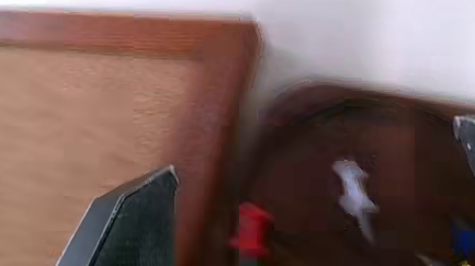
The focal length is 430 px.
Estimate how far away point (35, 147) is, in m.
0.190
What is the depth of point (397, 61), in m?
0.190
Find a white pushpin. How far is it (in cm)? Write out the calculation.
Position in the image: (355, 203)
Edges: (344, 160), (370, 242)
Apparent size = √((370 − 344)² + (242 − 160)²) = 86 px
Actual size ≈ 3.2 cm
Distance from the camera = focal length × actual size ÷ apparent size = 430 × 3.2 ÷ 86 = 16.0 cm
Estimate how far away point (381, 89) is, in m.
0.185
